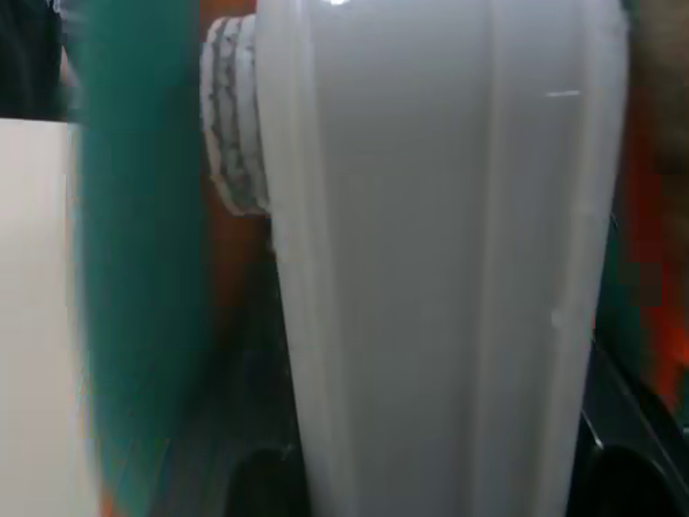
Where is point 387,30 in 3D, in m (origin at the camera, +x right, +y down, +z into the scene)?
(0.004, -0.023, 0.053)

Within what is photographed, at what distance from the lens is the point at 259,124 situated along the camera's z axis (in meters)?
0.059

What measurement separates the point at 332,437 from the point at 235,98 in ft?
0.127

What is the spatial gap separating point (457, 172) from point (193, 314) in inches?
1.51

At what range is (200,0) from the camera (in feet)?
0.225

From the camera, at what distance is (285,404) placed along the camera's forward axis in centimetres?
5.9

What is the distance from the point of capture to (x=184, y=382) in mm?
70

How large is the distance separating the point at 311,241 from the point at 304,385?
0.050 ft

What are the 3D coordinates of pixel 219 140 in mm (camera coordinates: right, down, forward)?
(-14, -13, 61)

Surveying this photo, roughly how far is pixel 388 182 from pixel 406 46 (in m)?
0.014

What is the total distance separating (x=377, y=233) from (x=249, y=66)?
24 millimetres

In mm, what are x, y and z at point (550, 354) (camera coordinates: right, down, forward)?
(21, 10, 57)

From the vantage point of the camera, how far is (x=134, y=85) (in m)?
0.066

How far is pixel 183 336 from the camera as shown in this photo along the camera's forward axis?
7.0cm

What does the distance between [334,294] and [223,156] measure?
2.1 cm

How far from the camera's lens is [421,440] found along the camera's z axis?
0.192 feet

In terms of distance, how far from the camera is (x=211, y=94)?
0.060 meters

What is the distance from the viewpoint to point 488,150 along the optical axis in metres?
0.055
